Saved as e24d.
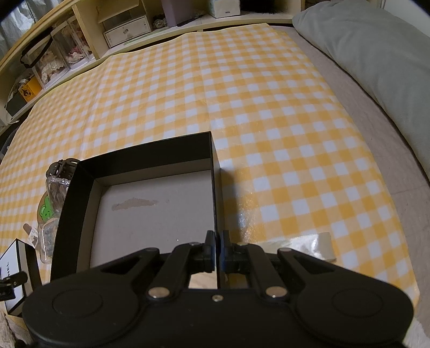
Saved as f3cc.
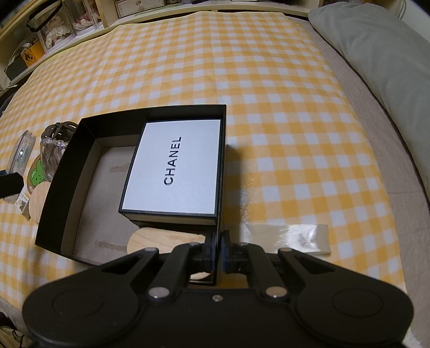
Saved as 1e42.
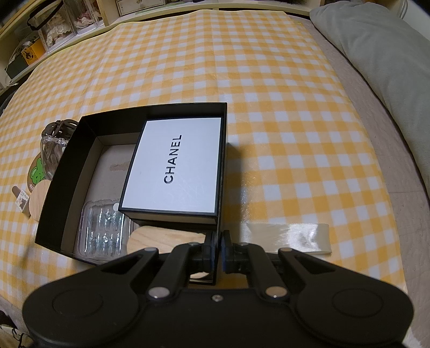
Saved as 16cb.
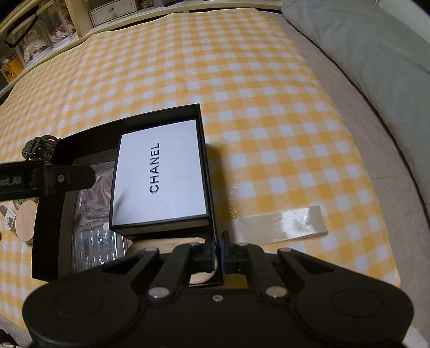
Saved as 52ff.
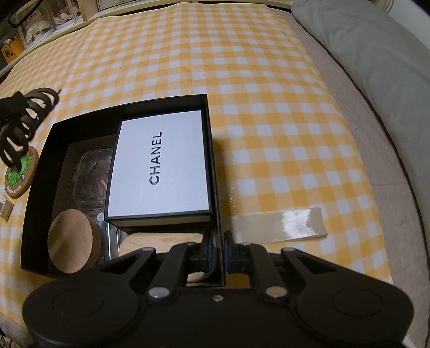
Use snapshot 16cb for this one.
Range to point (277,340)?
It's 4 centimetres away.
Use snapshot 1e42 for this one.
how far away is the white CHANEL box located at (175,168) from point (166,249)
It comes to 8 centimetres.
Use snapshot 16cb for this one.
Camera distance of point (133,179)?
About 18 centimetres.
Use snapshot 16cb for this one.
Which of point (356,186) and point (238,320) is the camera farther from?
Point (356,186) lies farther out.
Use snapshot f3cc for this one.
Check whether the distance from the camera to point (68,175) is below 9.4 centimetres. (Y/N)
N
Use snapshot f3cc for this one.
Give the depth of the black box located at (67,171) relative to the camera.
That's 19 centimetres.
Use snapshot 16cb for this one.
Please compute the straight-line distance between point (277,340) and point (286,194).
Straight line: 20 centimetres.
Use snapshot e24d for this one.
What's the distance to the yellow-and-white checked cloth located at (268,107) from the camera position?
Depth: 30 centimetres.
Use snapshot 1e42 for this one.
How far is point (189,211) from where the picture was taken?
17 centimetres or so.
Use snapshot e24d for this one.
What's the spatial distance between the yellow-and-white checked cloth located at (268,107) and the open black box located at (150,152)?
That's roughly 20 centimetres.
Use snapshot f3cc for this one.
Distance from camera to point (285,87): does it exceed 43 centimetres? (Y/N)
N
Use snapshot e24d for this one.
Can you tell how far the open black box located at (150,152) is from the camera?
I'd say 22 centimetres.
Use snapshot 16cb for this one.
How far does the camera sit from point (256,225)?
Somewhere near 20 centimetres.
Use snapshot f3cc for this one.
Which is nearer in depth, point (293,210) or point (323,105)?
Point (293,210) sits closer.
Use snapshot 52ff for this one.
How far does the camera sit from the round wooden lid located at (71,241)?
About 15 centimetres from the camera.
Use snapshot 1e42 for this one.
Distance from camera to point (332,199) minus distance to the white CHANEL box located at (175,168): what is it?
Approximately 3 centimetres.
